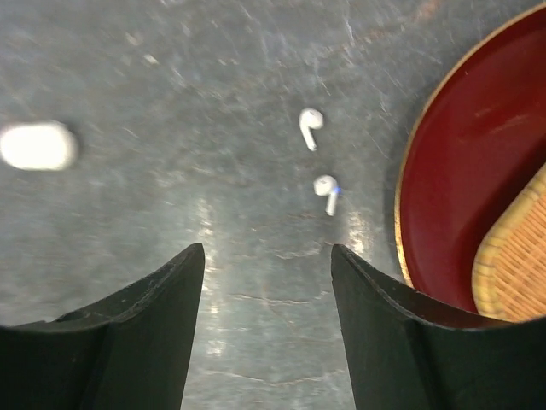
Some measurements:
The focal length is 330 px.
The left/right gap between the gripper fingers and the tiny white earbud at [311, 120] measures 3 centimeters to the right.
To be level with the tiny white earbud at [311, 120], the gripper must still advance 14 centimeters.
